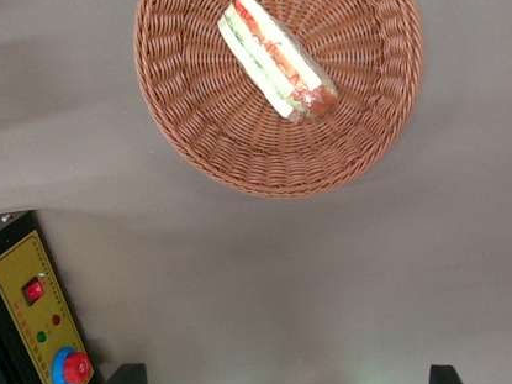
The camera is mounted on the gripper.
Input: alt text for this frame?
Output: Wrapped sandwich in a round wicker basket
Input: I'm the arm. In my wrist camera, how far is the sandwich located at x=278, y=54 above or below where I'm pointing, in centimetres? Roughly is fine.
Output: up 15
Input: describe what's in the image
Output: A round woven basket holding a wrapped sandwich sits on a grey surface, with a yellow and black control panel with a red knob at the lower left and two dark gripper tips at the bottom edge.
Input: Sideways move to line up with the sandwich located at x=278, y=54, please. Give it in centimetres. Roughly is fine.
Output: left 3
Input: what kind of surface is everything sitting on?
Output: A smooth, plain grey surface
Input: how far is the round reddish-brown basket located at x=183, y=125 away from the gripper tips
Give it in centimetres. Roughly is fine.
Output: 42
